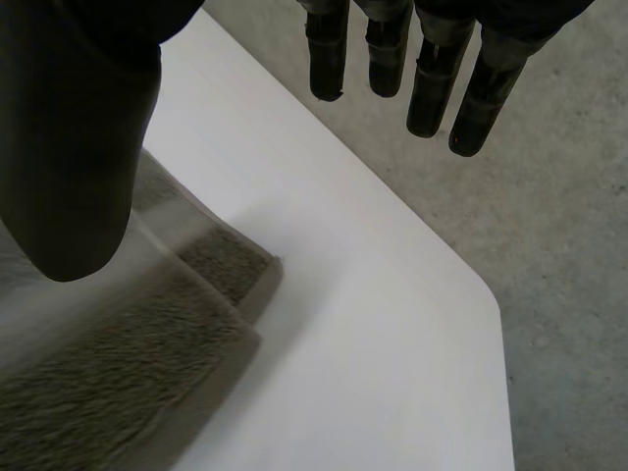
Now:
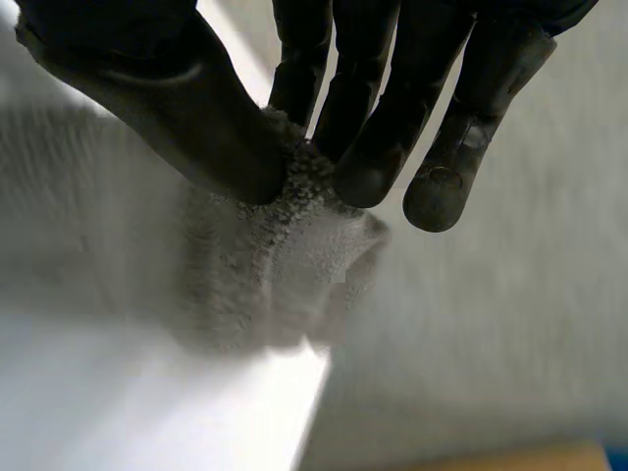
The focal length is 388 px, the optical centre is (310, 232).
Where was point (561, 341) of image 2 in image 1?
out of view
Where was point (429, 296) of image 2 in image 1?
[582, 363]
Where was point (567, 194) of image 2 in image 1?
out of view
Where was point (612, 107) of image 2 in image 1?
out of view
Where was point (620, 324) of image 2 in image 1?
out of view
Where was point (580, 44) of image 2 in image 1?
out of view
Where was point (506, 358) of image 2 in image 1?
out of view
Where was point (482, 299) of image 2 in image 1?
out of view
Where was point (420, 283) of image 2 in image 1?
[567, 348]
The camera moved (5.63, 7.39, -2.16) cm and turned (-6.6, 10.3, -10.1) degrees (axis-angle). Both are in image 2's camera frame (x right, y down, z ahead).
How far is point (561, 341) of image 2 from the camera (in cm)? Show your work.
Match in image 1: out of view, so can't triangulate
Depth by eye ≈ 66.3 cm
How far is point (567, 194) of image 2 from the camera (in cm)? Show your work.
Match in image 1: out of view, so can't triangulate
Depth by eye ≈ 55.6 cm
